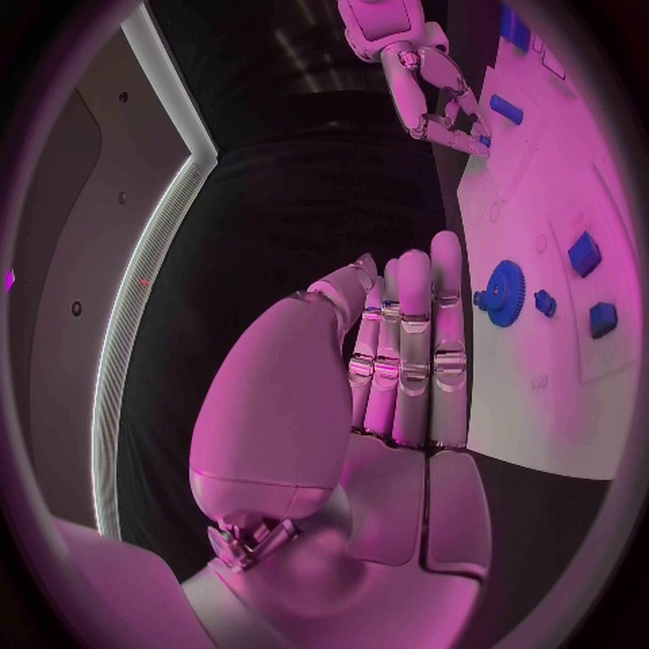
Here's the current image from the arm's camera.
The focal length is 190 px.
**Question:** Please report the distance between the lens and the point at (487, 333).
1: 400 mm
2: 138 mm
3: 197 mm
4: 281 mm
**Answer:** 3

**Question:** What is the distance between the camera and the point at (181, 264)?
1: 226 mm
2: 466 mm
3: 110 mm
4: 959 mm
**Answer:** 4

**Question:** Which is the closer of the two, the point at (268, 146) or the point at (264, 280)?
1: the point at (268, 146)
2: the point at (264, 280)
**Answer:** 2

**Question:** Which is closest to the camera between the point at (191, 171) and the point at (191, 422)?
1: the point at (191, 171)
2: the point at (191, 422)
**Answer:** 2

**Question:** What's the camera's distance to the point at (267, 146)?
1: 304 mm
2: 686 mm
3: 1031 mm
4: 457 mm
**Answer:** 3

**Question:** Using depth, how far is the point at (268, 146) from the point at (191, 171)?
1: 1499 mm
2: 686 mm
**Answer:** 2

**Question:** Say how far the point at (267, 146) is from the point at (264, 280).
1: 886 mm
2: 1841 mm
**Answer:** 1

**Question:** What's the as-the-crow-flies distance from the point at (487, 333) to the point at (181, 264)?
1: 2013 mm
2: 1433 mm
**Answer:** 2

